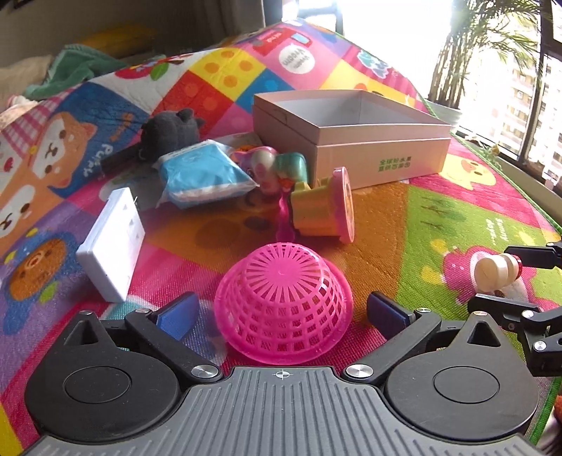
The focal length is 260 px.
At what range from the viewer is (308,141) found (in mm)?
223

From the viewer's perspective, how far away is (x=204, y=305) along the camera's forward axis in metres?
0.157

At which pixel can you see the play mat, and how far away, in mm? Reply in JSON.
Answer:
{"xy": [415, 218], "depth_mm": 224}

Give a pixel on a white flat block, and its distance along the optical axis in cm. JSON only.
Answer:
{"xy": [112, 246], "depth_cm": 14.9}

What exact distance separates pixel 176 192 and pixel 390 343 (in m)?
0.185

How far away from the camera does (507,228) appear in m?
0.209

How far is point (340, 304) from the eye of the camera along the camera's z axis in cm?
12.3

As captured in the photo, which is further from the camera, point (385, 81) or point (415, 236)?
point (385, 81)

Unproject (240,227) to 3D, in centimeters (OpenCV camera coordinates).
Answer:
(-3.3, -0.4, 21.5)

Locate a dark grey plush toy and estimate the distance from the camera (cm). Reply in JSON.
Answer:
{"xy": [172, 132], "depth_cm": 27.0}

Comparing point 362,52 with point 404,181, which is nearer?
point 404,181

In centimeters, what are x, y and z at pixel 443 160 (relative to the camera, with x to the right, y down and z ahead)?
(21.0, -9.2, 28.5)

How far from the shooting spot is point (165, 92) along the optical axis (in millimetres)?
351

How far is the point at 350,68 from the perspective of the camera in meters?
0.502

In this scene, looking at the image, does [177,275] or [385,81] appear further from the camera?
[385,81]

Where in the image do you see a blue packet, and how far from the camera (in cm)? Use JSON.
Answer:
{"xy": [204, 177], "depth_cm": 20.5}

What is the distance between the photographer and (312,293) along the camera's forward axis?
0.377 ft

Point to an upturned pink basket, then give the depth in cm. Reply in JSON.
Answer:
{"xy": [283, 302], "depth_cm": 11.3}

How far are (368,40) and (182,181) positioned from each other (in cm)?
277.1

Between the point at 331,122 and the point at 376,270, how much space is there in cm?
31.5

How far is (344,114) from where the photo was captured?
0.410m

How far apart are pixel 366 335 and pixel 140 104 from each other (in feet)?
1.428
